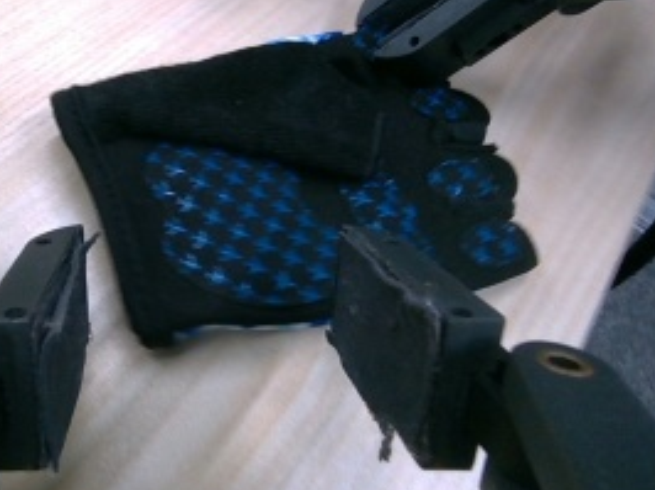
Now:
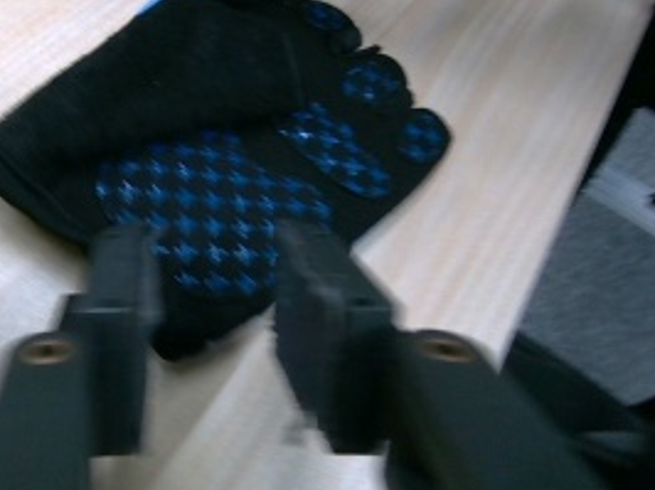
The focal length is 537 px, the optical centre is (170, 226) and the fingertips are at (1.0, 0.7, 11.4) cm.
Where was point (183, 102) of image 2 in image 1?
[252, 123]
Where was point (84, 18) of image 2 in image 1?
[162, 33]
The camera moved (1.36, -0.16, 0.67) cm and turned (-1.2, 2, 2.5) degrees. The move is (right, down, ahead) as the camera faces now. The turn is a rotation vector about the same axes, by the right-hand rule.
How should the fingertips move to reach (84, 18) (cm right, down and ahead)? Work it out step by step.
Match in image 1: (162, 33)
Lens distortion: small
Corrected for the turn = (162, 33) rotated by (1.2, -2, -2.5) degrees = (134, 21)
Shift in x = 134 - 84 = 50 px
Pixels from centre = 134 - 170 = -36 px
Depth = (focal length × move right - pixels from centre × move ahead) / shift = (537 × 1.36 - (-36) × 0.67) / 50 = (730.32 - (-24.12)) / 50 = 754.44 / 50 = 15.1 cm
Right of the camera = (x - centre x) × depth / focal length = (84 - 170) × 15.1 / 537 = -2.4 cm
Down from the camera = (y - centre y) × depth / focal length = (18 - 226) × 15.1 / 537 = -5.8 cm
From the fingertips = (right, down, depth) - fingertips = (-2.4, -5.8, 15.1) - (1.0, 0.7, 11.4) = (-3.4, -6.5, 3.7) cm
Between the fingers? no
